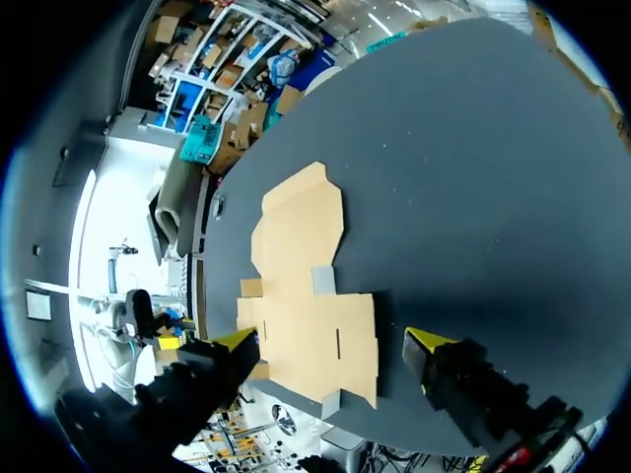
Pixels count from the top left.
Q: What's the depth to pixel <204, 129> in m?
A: 1.374
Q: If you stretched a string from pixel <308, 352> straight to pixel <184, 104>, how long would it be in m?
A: 3.473
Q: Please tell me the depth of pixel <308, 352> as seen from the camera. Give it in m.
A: 0.302
